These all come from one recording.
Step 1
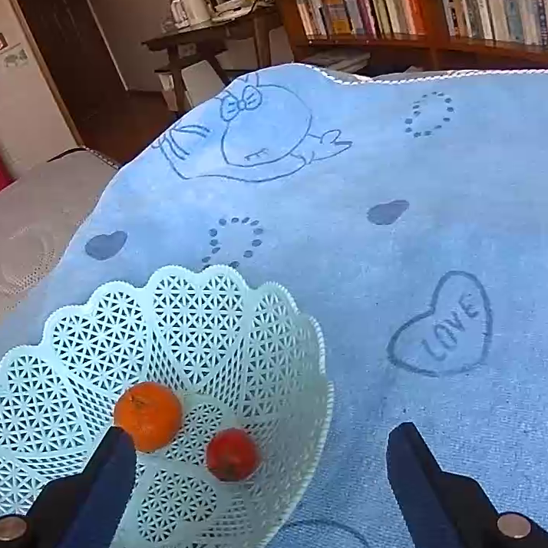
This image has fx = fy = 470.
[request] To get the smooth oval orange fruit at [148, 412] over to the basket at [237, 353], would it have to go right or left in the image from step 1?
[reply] Right.
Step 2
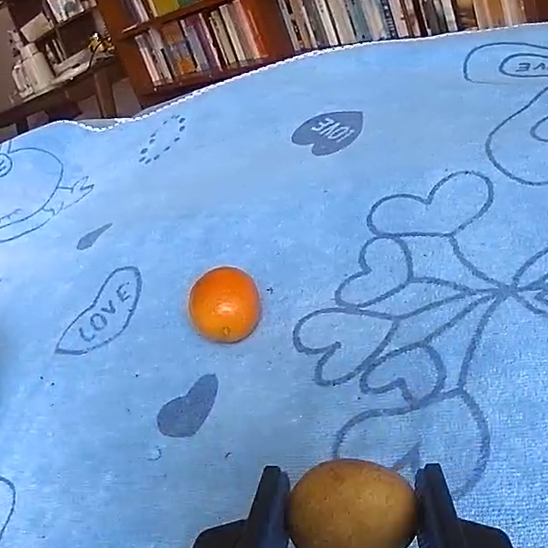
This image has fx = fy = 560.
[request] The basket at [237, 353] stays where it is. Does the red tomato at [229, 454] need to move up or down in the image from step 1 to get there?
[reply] Up.
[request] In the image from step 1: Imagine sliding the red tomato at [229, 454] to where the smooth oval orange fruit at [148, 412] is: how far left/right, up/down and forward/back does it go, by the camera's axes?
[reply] Left 0.044 m, up 0.016 m, forward 0.017 m.
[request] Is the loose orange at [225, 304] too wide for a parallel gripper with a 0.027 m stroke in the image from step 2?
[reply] Yes.
